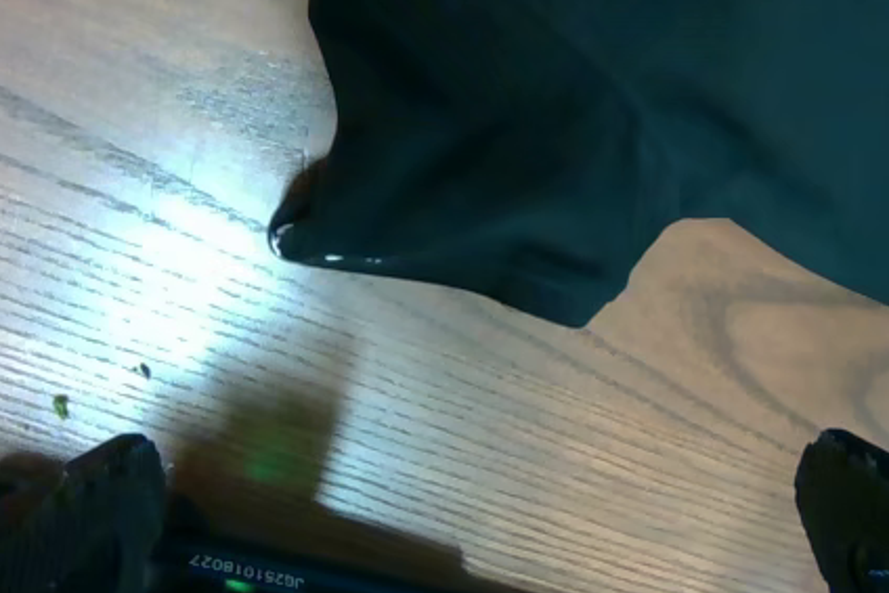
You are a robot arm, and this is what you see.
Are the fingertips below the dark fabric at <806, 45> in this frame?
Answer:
Yes.
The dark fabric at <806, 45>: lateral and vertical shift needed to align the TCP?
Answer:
Adjust 131 millimeters right and 18 millimeters up.
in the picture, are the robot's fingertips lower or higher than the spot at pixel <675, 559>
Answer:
The robot's fingertips are higher in the picture.
